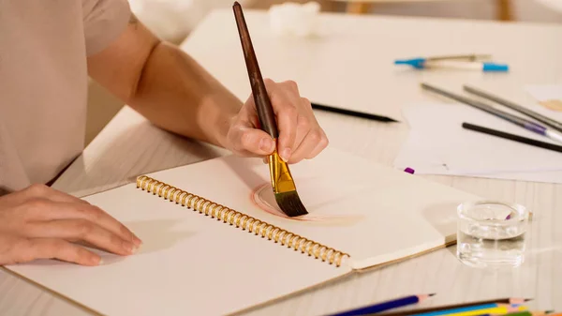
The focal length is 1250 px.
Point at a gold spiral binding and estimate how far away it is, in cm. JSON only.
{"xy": [240, 220], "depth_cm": 106.2}
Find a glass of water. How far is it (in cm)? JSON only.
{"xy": [492, 233], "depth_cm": 100.5}
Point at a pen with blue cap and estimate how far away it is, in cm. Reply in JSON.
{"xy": [455, 63], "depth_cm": 153.3}
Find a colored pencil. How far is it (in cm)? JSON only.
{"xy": [352, 112], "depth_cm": 136.1}
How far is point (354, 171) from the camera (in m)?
1.184
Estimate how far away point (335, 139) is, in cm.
129.8
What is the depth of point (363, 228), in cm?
105.6
